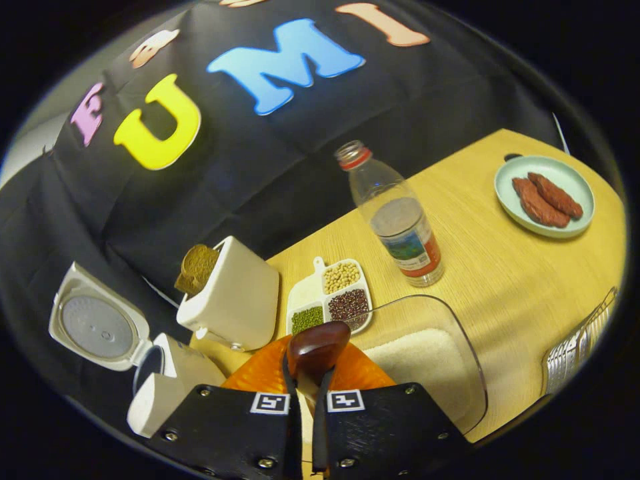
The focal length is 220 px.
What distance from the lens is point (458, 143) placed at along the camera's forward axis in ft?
1.496

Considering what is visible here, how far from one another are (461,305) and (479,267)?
0.064 metres

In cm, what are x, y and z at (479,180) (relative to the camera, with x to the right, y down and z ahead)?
(31.6, -13.3, 31.8)

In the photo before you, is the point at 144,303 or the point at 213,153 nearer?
the point at 213,153

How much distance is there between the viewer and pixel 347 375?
8.6cm

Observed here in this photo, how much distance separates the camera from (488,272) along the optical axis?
21.0cm

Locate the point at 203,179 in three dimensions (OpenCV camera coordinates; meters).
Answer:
(-0.332, -0.200, 0.529)

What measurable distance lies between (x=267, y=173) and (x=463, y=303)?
0.541 metres

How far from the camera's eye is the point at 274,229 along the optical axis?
639 mm

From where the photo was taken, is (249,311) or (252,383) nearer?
(252,383)

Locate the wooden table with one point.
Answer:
(511, 279)

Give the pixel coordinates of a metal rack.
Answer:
(578, 347)

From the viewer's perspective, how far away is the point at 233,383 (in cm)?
7.2

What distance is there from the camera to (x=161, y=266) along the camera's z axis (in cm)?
66.9

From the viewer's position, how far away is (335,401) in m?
0.060

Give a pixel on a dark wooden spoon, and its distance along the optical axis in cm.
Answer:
[317,347], 8.6 cm

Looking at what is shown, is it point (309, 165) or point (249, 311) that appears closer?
point (249, 311)

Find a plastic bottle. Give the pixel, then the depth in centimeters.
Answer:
[399, 220], 19.7 centimeters

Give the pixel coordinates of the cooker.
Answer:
(159, 393)

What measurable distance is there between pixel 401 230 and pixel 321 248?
0.305 metres

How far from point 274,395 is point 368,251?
0.352 metres

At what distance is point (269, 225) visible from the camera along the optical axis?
24.80 inches
